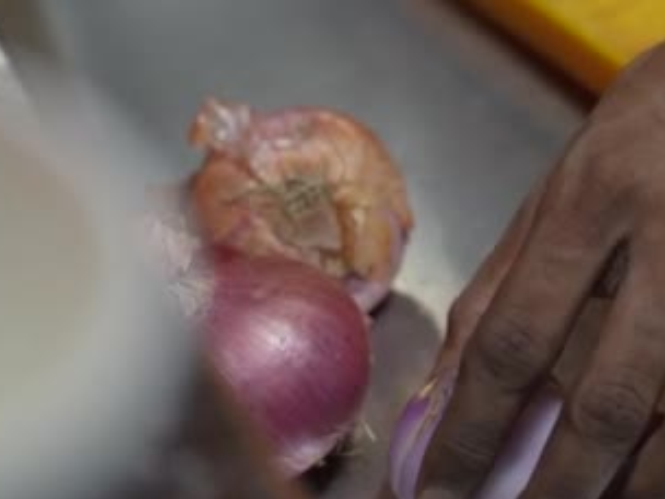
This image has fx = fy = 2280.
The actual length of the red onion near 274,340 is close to 7 cm.
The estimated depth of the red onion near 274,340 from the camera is 55 cm.
